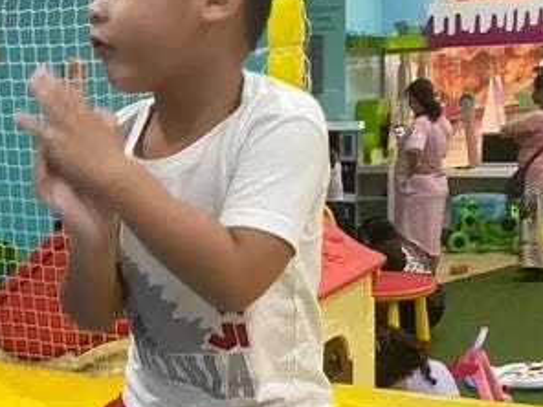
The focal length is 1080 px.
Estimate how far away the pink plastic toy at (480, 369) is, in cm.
326.8
